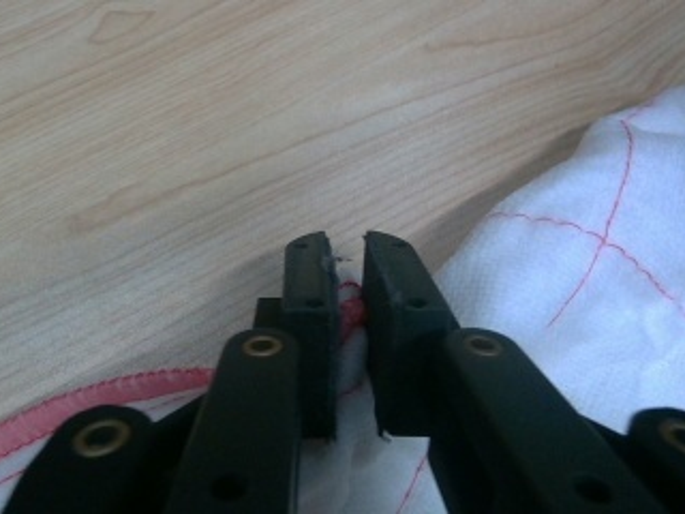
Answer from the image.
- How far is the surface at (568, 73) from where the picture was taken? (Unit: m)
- 0.152 m
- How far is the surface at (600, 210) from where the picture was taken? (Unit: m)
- 0.093 m
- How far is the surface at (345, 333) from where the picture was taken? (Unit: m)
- 0.093 m
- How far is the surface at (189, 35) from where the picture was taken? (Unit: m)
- 0.140 m
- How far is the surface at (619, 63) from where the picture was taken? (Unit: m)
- 0.157 m
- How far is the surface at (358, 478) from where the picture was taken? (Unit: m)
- 0.086 m
